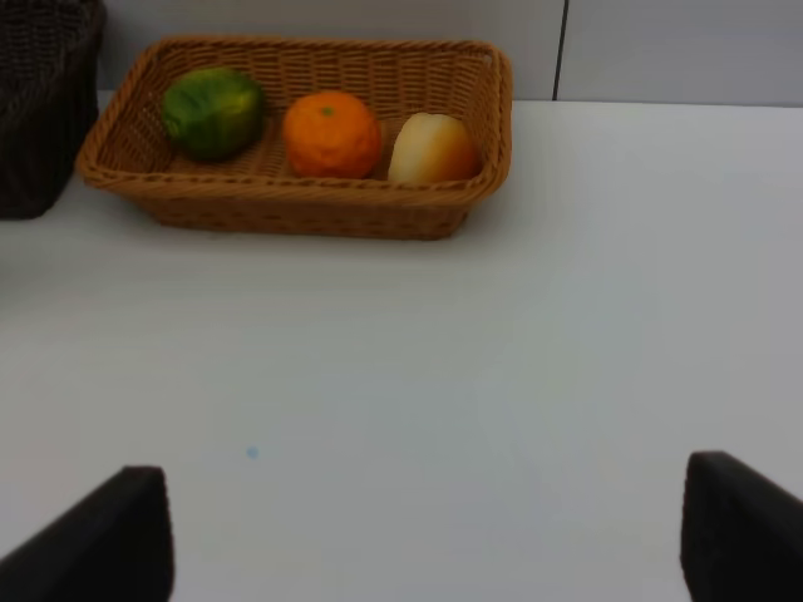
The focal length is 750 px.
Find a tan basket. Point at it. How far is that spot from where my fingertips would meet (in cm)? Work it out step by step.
Where the fingertips would meet: pixel (428, 500), depth ≈ 12.0 cm
Tan basket: pixel (303, 207), depth ≈ 51.7 cm
Forward = object depth - fingertip depth = 51.7 - 12.0 = 39.7 cm
Right of the fingertips ≈ -7.0 cm
Down from the fingertips ≈ -9.9 cm
Straight-line distance = √(forward² + right² + down²) = √(39.7² + (-7.0)² + (-9.9)²) = 41.5 cm
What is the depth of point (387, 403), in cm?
45.5
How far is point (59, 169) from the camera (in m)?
0.590
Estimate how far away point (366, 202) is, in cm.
48.6
